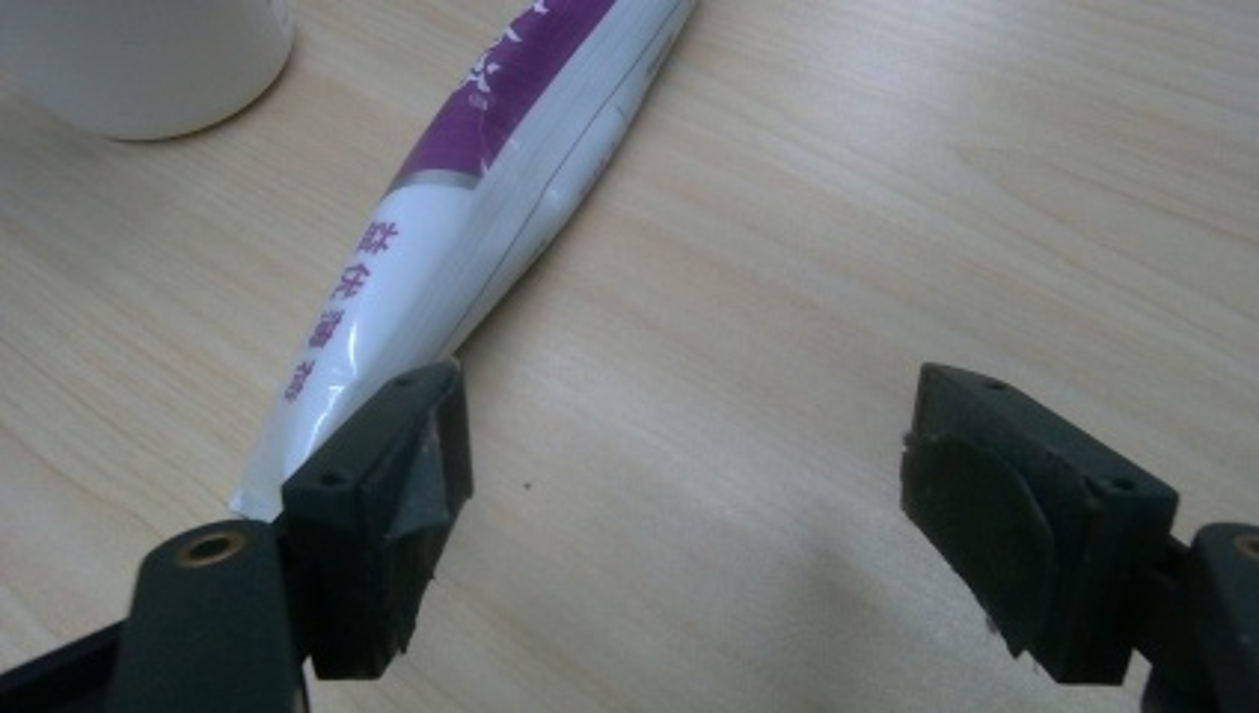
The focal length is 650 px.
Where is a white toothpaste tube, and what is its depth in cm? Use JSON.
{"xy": [512, 150], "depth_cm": 14.1}
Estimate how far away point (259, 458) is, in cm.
10.5
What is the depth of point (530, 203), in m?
0.14
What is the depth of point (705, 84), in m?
0.18
